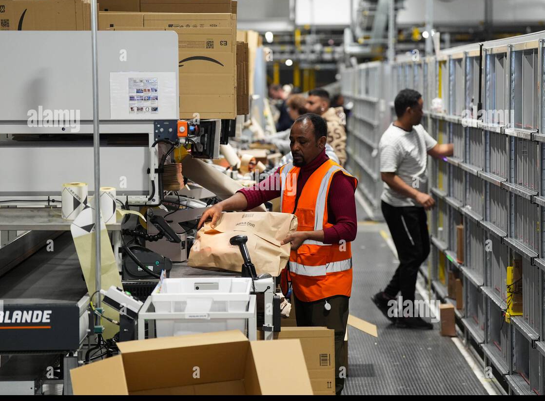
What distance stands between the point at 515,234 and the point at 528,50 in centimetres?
109

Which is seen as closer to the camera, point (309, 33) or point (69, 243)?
point (69, 243)

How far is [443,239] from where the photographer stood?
266 inches

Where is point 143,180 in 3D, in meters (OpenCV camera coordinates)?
(-0.58, -0.09, 3.29)

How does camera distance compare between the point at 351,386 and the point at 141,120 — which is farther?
the point at 351,386

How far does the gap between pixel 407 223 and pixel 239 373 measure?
3.43 m

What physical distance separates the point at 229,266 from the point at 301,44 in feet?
54.8

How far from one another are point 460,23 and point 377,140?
9625 mm

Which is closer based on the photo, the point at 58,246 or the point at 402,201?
the point at 58,246

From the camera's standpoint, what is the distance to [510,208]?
4.42 meters

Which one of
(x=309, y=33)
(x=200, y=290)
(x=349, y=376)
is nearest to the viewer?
(x=200, y=290)

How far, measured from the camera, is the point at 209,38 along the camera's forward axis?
3.67 m

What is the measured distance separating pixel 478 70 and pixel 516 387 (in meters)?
2.18

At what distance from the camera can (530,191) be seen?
4005mm

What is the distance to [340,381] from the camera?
12.7 ft

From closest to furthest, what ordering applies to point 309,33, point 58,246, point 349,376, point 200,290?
point 200,290
point 58,246
point 349,376
point 309,33

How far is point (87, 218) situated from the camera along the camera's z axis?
2950 mm

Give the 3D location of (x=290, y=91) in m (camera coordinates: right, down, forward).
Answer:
(0.44, -2.63, 17.83)

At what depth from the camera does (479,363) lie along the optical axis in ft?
16.8

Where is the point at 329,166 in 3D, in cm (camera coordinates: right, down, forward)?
(28, -17, 363)

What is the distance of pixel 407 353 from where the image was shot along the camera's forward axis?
17.8 feet

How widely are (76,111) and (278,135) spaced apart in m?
6.52

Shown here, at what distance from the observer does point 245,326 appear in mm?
2663
